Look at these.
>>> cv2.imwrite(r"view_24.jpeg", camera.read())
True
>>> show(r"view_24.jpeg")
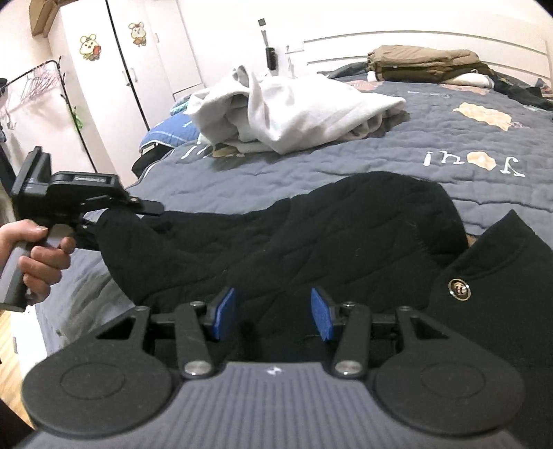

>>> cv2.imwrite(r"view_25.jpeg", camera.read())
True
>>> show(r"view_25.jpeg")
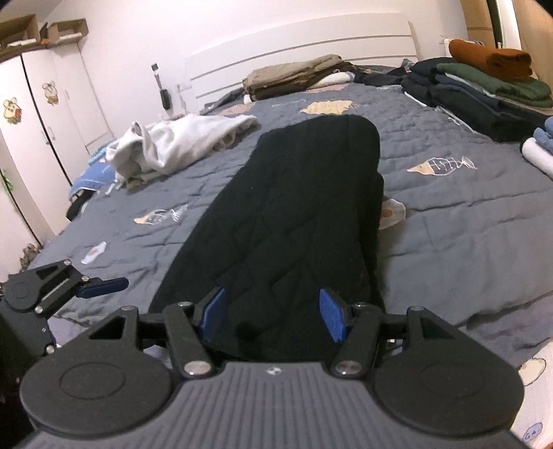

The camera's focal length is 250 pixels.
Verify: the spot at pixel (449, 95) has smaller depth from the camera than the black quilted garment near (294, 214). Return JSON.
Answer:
{"answer": false}
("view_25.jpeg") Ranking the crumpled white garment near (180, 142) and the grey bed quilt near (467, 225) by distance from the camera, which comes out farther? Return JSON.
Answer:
{"answer": "crumpled white garment"}
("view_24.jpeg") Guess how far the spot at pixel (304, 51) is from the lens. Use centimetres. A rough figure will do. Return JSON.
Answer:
{"answer_cm": 142}
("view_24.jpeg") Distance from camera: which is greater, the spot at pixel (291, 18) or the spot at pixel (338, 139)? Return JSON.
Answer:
{"answer": "spot at pixel (291, 18)"}
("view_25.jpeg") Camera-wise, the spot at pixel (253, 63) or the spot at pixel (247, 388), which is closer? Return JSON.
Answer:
{"answer": "spot at pixel (247, 388)"}
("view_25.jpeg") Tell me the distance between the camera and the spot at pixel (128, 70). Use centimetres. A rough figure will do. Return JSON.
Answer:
{"answer_cm": 170}
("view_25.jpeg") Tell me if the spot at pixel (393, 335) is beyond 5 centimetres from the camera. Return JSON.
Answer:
{"answer": true}
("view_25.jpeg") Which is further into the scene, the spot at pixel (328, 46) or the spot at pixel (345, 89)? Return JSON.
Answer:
{"answer": "spot at pixel (328, 46)"}
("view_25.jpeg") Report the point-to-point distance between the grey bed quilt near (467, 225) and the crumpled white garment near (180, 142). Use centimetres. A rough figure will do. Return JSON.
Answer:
{"answer_cm": 68}
